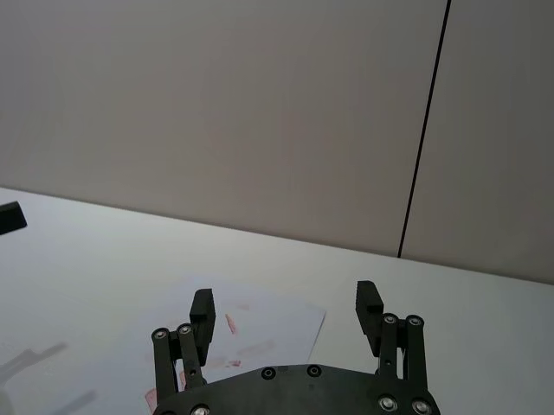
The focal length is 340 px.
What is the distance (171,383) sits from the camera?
11.7 cm

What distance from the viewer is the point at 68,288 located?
0.458 metres

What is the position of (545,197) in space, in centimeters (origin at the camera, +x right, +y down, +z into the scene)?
(34.6, -1.3, 42.8)

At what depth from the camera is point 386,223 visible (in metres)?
0.514

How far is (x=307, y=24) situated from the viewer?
0.444 meters

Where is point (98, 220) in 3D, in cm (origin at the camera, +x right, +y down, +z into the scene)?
(-32.6, 2.5, 63.3)

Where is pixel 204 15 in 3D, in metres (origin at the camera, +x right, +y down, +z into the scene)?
(-0.098, -0.275, 0.484)

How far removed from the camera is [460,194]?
1.514 ft

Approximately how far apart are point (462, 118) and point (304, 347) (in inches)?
13.39

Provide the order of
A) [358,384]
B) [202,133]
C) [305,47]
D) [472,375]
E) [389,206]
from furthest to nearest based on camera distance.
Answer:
[202,133] → [389,206] → [305,47] → [472,375] → [358,384]

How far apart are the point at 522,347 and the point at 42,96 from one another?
85.0 centimetres

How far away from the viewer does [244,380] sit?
104 mm

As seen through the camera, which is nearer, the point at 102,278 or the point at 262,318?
the point at 262,318

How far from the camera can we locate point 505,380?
1.124ft

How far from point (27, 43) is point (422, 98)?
67.3 centimetres

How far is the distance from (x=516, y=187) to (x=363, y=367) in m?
0.303

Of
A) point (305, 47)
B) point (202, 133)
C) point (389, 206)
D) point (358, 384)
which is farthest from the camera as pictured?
point (202, 133)

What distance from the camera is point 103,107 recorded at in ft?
1.998

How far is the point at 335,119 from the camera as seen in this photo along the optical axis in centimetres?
47.9

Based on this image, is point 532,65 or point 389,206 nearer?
point 532,65

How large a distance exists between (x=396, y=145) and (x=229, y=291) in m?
0.301

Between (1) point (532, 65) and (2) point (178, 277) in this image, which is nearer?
(1) point (532, 65)

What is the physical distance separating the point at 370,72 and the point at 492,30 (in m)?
0.137
